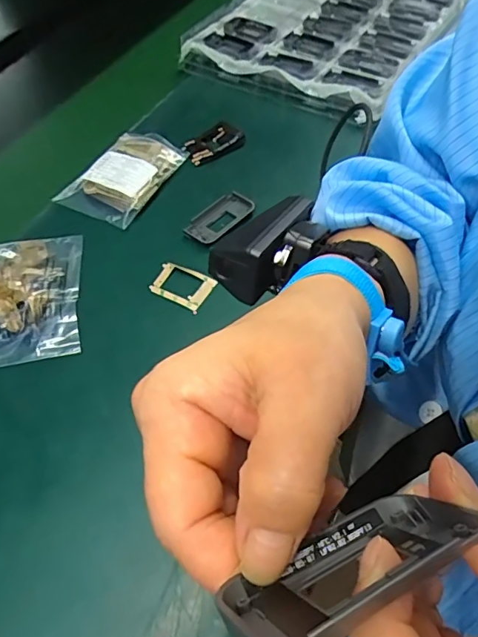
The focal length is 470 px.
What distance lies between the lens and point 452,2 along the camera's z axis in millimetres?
720

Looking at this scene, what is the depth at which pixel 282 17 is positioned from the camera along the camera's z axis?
69.7 centimetres

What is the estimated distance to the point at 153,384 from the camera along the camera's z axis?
152 mm

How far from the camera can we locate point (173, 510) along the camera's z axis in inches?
5.40

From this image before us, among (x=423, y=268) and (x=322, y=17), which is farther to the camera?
(x=322, y=17)

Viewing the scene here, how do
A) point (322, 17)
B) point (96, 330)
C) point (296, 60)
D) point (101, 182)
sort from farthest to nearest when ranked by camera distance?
1. point (322, 17)
2. point (296, 60)
3. point (101, 182)
4. point (96, 330)

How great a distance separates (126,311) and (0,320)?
10.5 centimetres

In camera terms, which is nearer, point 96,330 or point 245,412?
point 245,412

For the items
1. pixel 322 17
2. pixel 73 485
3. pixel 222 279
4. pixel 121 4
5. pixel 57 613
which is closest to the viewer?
pixel 222 279

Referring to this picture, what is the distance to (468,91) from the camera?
253 mm

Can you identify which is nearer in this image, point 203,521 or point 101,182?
point 203,521

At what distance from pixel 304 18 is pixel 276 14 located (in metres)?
0.040

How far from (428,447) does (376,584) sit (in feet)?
0.854

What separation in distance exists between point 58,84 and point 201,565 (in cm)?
95.5

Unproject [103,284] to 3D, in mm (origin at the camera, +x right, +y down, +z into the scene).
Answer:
(-126, -31, 451)

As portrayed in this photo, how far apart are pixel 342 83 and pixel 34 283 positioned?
43.9cm

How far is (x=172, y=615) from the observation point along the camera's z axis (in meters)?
0.290

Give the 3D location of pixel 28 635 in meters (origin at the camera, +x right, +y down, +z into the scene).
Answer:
(-0.128, 0.193, 0.286)

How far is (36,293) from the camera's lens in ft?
1.392

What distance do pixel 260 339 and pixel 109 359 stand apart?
0.897 feet

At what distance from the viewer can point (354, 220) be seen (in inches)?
10.19

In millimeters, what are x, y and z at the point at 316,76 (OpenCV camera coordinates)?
(99, -306, 614)

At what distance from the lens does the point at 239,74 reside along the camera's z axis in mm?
640
